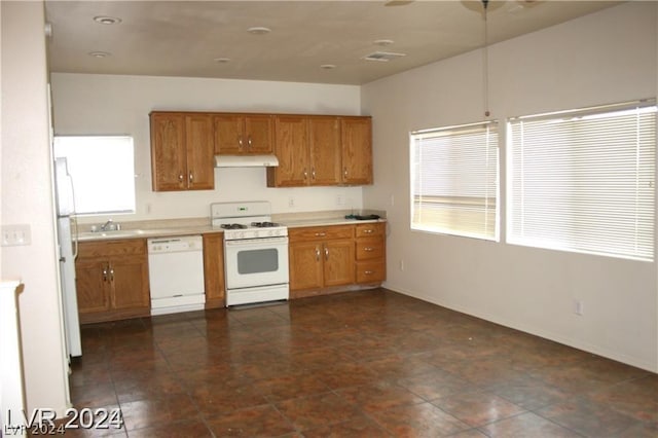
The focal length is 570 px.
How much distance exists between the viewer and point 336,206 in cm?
786

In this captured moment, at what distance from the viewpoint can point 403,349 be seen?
4.92 metres

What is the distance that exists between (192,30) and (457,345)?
3.47 metres

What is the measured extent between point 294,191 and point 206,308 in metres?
1.97

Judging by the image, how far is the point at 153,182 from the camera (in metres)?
6.50

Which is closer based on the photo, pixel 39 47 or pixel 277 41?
pixel 39 47

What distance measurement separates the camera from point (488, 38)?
17.2 feet

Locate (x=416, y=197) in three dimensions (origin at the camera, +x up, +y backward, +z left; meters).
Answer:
(0.25, -6.84, -1.05)

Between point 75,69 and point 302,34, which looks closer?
point 302,34

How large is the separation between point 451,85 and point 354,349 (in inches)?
118

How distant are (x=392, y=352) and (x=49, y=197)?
2.91m

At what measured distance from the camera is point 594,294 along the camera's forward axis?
15.2 feet

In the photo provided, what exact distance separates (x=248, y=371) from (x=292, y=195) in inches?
136

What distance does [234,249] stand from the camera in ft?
21.5

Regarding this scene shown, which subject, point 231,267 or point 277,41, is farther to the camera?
point 231,267

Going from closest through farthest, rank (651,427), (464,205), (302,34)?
(651,427), (302,34), (464,205)

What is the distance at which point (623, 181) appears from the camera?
4418mm

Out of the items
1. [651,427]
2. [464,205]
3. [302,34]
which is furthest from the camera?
[464,205]

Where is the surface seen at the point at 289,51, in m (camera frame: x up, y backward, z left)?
(1.62, -5.54, 0.38)

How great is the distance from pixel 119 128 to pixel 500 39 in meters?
4.24

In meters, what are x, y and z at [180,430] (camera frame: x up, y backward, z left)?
(-1.27, -3.44, 0.90)

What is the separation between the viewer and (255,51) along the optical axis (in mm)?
5520

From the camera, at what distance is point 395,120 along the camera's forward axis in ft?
23.2
